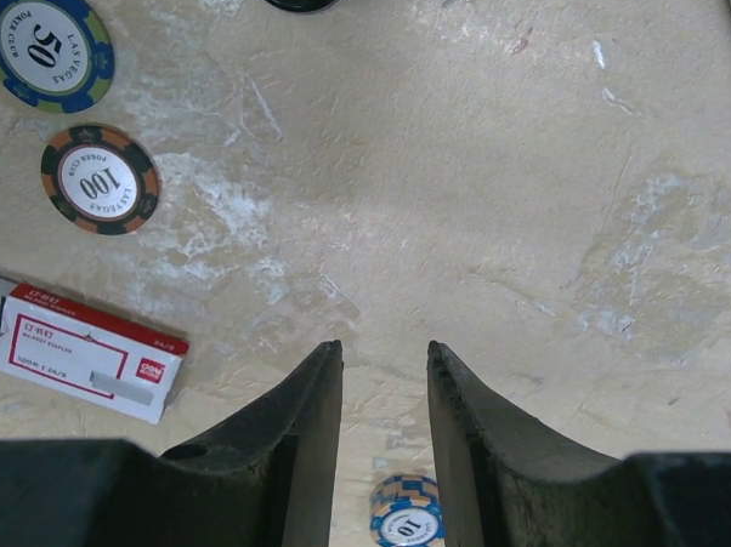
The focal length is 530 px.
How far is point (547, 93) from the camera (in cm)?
18.2
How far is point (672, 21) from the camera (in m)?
0.172
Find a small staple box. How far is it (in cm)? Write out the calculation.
Pixel: (73, 348)
Endpoints: (0, 322), (171, 384)
Apparent span = √((171 - 0)² + (384 - 322)²) = 182 px
Physical span ≈ 6.8 cm
Distance from the camera = focal length · physical span / apparent span = 530 · 6.8 / 182 = 19.8 cm
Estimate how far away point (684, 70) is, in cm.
18.0
